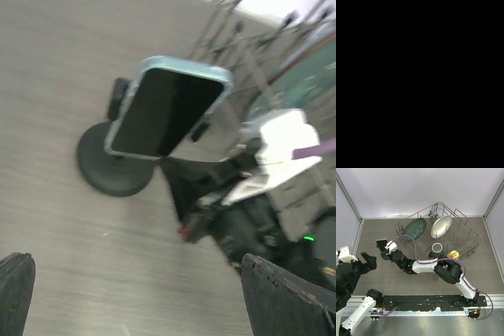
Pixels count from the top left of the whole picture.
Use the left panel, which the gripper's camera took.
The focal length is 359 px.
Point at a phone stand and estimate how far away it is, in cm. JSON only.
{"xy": [115, 172], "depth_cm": 48.0}
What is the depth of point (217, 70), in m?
0.270
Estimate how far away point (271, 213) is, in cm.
30.5
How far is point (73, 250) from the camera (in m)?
0.450
